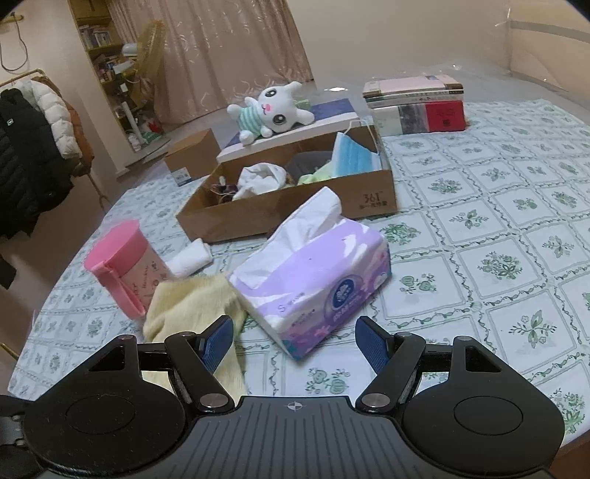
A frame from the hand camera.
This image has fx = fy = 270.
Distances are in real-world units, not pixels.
The Euclidean distance from the point at (417, 420) to the point at (475, 142) measures 571 millimetres.
The z-distance from the camera to the point at (475, 142) is 429 millimetres.
The distance between the lens and the point at (460, 326) is 211 millimetres.
The estimated depth of the point at (295, 269) from the camera is 234 millimetres.
The point at (417, 420) is at a depth of 47 millimetres.
